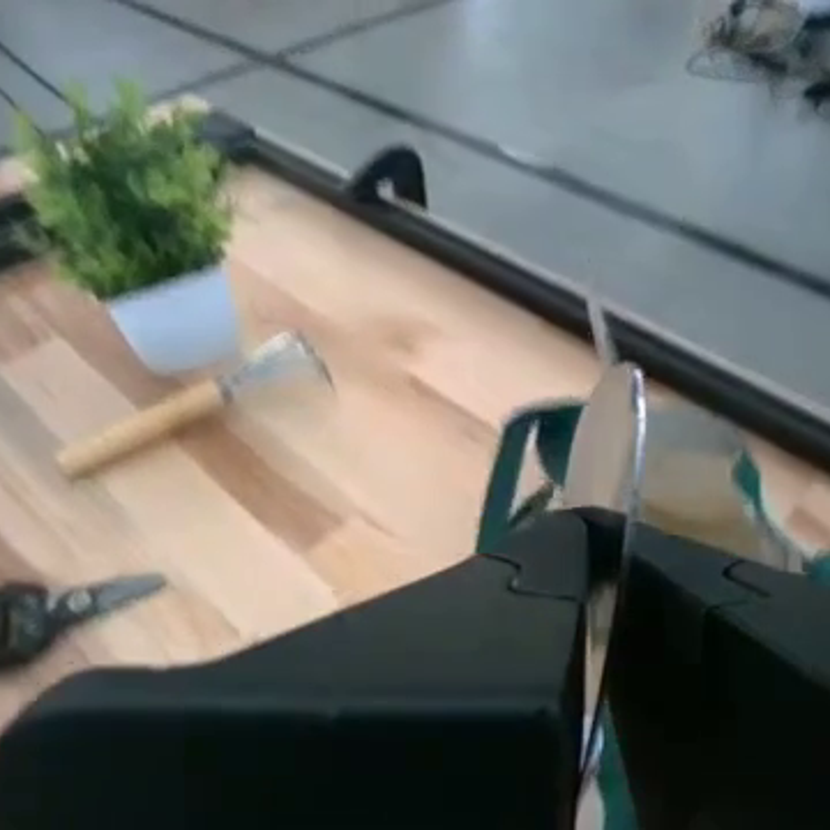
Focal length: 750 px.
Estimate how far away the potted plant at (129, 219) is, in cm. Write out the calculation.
True span ≈ 14.6 cm
Opposite edges: (117, 100), (144, 362)
Apparent span = sqrt((144 - 117)^2 + (362 - 100)^2) = 263 px
Depth = focal length * true span / apparent span = 750 * 14.6 / 263 = 41.6 cm
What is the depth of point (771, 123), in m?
2.707
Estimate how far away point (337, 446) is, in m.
0.433
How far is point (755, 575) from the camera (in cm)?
7.8
